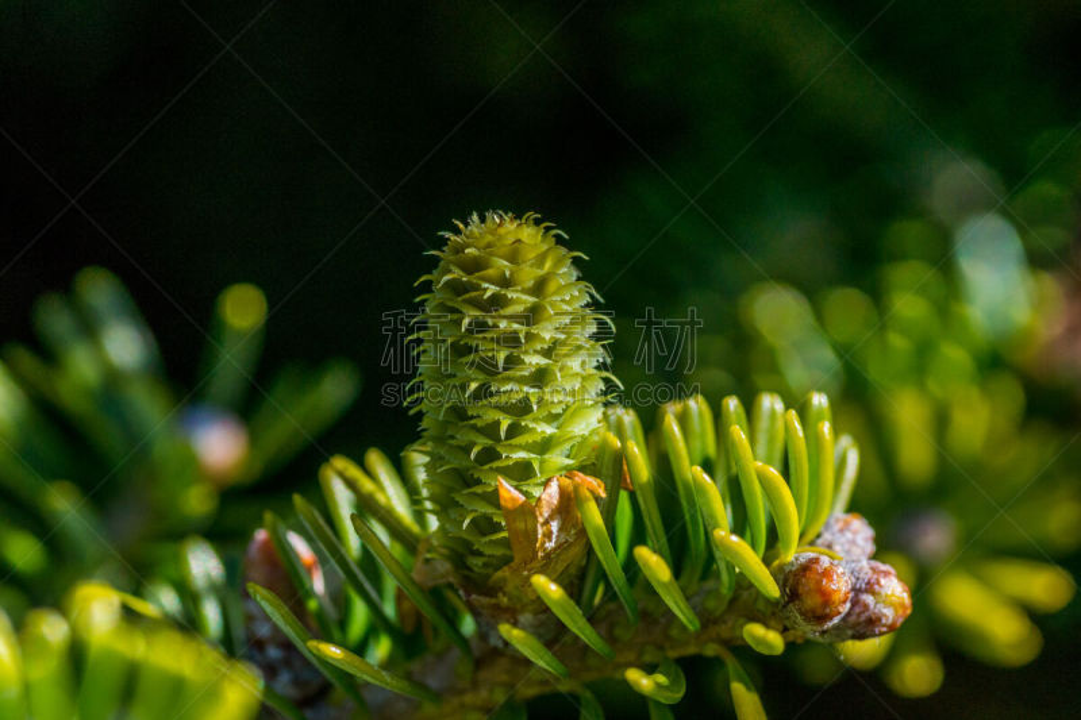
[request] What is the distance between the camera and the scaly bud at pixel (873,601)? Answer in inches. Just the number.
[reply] 4.3
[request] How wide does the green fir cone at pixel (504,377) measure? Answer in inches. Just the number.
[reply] 0.6
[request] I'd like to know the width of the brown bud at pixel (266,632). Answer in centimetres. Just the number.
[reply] 0.7
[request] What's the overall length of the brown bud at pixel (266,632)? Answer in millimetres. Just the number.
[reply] 17
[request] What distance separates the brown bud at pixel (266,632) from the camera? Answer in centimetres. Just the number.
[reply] 12.9
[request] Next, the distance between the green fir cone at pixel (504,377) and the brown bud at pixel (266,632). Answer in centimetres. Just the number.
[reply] 4.0
